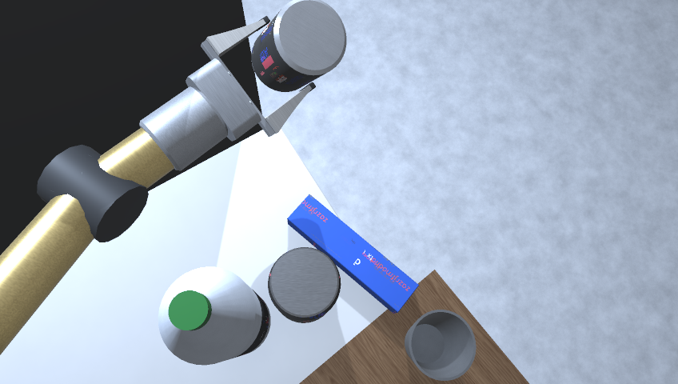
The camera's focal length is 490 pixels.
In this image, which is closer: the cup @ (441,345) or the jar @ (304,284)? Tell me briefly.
The jar, by the look of it.
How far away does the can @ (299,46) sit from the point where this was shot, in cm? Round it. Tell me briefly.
About 47 cm from the camera.
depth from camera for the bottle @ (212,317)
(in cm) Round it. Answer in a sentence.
I'd estimate 40 cm.
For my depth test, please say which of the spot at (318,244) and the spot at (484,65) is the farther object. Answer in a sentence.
The spot at (484,65) is the more distant one.
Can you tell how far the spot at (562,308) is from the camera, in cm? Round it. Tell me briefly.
About 154 cm from the camera.
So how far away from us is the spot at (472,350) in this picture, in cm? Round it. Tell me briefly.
60 cm.
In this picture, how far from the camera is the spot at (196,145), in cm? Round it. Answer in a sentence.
It's 46 cm away.
